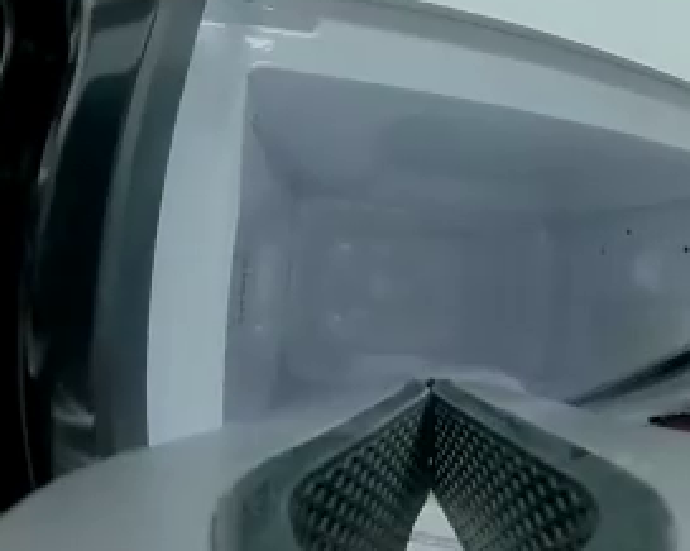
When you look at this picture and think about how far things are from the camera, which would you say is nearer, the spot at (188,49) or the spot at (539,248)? the spot at (188,49)
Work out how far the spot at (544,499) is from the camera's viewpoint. 65 mm
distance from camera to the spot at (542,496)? 65 mm
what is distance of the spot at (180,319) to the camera 103 mm
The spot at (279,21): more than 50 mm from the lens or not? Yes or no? yes
